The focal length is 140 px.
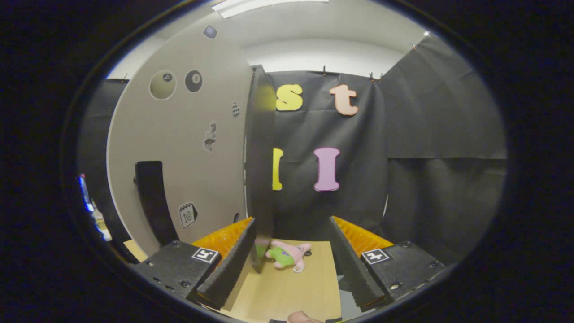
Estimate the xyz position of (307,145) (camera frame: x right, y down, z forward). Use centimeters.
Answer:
(9.8, -12.4, 86.5)

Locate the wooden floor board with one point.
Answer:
(292, 292)

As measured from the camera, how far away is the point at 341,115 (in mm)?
827

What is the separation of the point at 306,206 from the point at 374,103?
3.014 feet

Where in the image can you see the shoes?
[287, 255]

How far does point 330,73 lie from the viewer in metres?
0.820

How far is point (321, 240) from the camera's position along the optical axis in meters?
0.885

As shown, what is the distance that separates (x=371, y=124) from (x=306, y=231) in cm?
93.2

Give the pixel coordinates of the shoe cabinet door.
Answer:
(224, 170)

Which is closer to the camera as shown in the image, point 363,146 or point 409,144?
point 409,144

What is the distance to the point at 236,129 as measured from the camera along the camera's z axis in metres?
0.358

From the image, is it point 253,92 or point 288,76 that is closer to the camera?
point 253,92

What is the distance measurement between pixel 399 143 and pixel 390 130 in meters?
0.126

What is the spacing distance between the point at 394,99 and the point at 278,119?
2.544 feet

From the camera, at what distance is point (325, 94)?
83.1cm

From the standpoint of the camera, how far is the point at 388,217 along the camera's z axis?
0.723m

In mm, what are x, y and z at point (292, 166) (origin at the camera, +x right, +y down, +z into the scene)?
(6, 22, 882)

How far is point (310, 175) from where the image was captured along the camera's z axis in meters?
0.873

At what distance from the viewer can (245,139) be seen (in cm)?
40.5

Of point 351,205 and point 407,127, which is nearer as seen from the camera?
point 407,127
